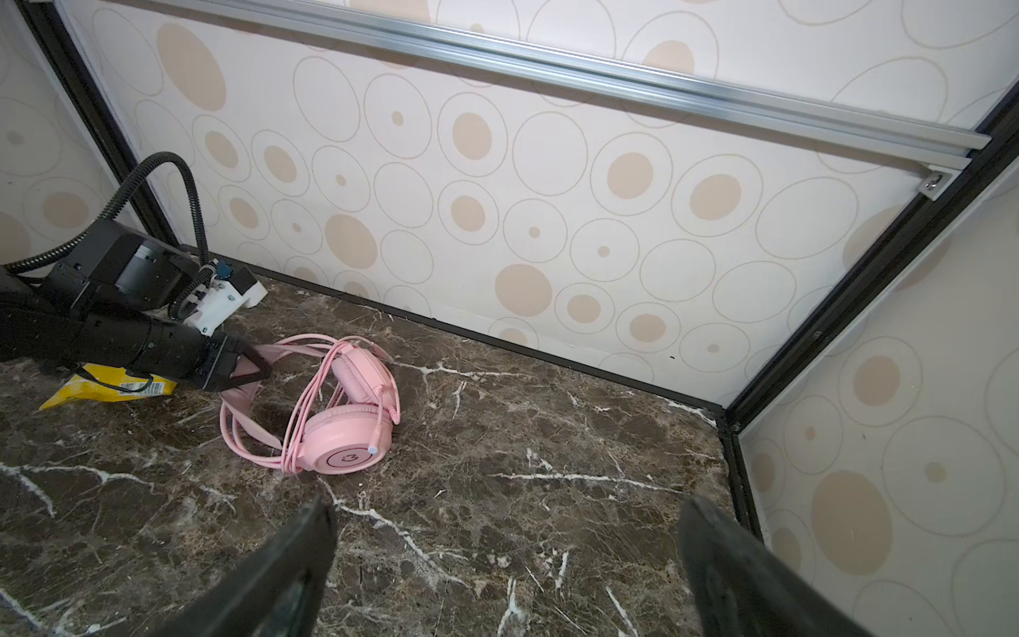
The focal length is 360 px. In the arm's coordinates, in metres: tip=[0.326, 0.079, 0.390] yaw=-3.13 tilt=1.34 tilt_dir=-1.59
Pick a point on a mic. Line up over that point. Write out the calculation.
Mic: at (374, 444)
Where the gripper would land: below the picture
Error right in the picture ~ -0.113 m
Error up in the picture ~ 0.184 m
Picture right, in the arm's axes = (cos(yaw), sin(yaw)) = (cos(-3.13), sin(-3.13)) = (-1.000, -0.012)
Picture up, in the arm's axes = (-sin(yaw), cos(yaw)) = (0.012, -1.000)
Move = error right * picture right + error up * picture up = -0.113 * (-1.000, -0.012) + 0.184 * (0.012, -1.000) = (0.115, -0.183) m
New position = tip + move = (0.326, 0.079) + (0.115, -0.183) = (0.441, -0.104) m
Length of the move = sqrt(0.115**2 + (-0.183)**2) = 0.216 m
Lined up before the move (within 0.02 m)? 0.216 >= 0.02, so no
